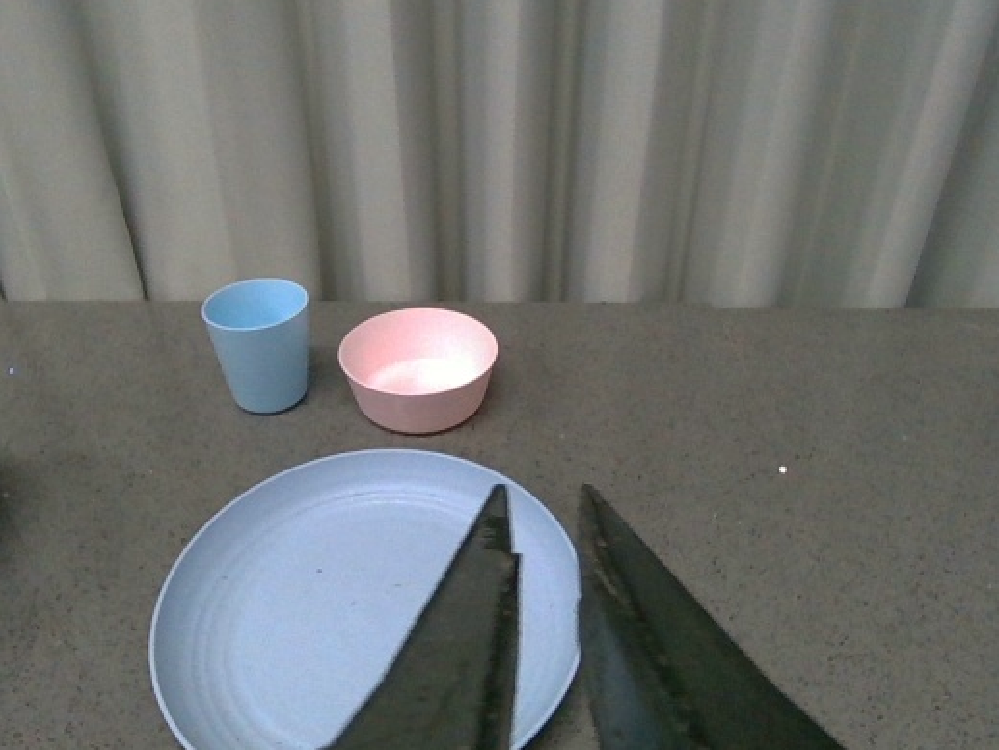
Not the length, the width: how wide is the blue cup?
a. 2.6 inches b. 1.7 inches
a
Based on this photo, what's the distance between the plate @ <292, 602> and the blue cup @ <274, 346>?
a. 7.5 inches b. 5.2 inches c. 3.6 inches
a
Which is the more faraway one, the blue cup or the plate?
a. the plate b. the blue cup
b
